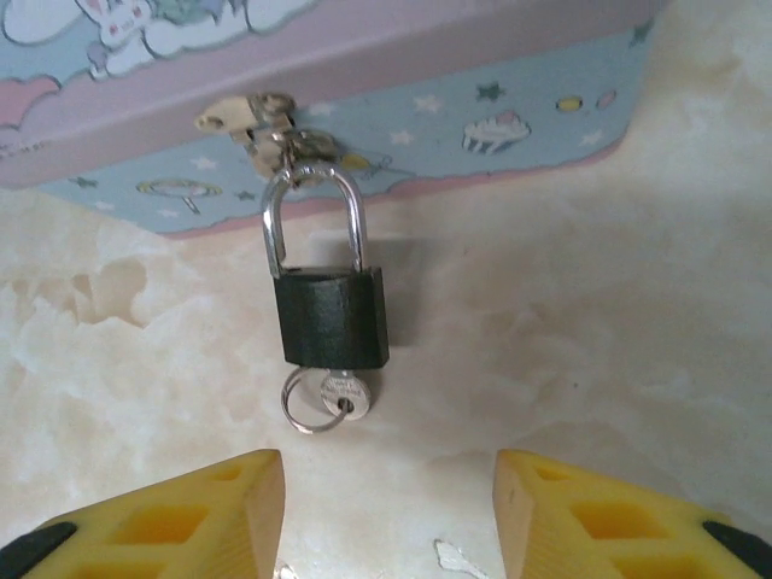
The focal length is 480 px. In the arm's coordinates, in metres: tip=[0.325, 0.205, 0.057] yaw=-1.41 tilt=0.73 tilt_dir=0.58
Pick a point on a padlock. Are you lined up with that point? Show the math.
Padlock: at (334, 316)
Where the gripper would land if it went straight down: (445, 448)
Offset right in the image: about -0.020 m
Offset up in the image: about 0.035 m
Image right, in the arm's axes = (cos(yaw), sin(yaw)) = (cos(-1.41), sin(-1.41)) = (0.160, -0.987)
Image up, in the arm's axes = (-sin(yaw), cos(yaw)) = (0.987, 0.160)
Move = offset right * image right + offset up * image up = -0.020 * (0.160, -0.987) + 0.035 * (0.987, 0.160) = (0.031, 0.025) m
New position = tip + move = (0.325, 0.205) + (0.031, 0.025) = (0.356, 0.230) m
Distance to move = sqrt(0.031^2 + 0.025^2) = 0.040 m
Lined up (within 0.02 m)? 0.040 >= 0.02, so no
